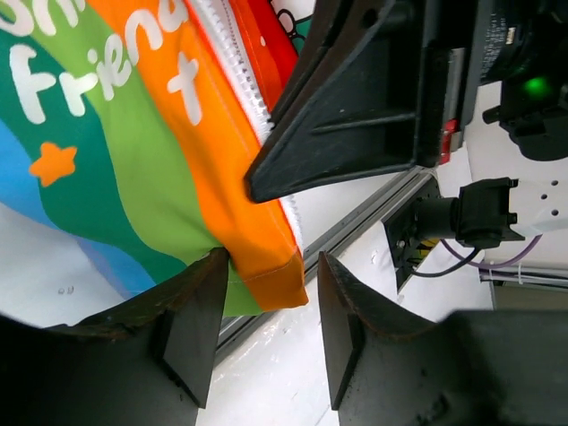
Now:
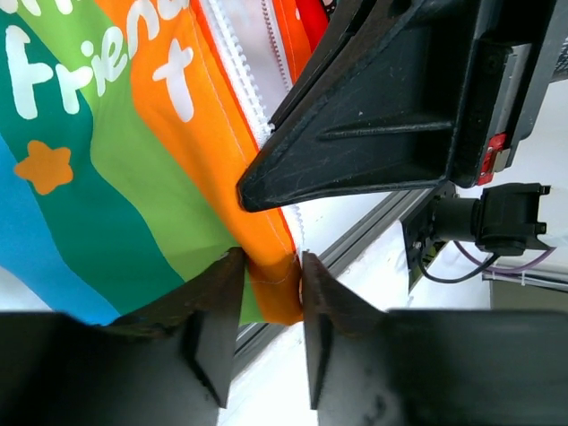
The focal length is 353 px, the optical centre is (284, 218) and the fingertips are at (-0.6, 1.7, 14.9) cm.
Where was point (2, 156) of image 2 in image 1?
[20, 158]
